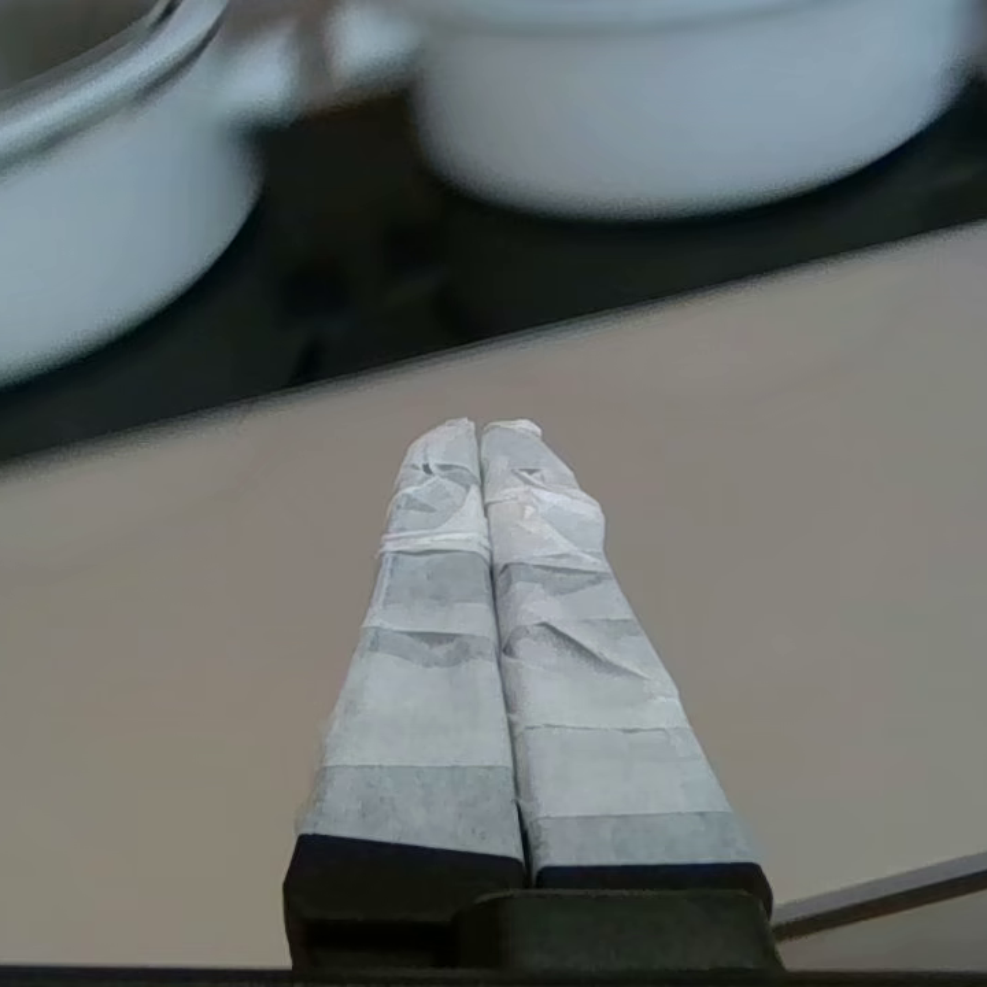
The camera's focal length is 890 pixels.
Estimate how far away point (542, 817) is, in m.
0.08
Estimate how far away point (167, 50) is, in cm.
43.1
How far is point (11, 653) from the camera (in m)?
0.34
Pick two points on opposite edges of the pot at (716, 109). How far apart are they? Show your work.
Real size ≈ 29.0 cm
Endpoints: (416, 109), (942, 109)
Size in pixels = 942 − 416 = 526 px
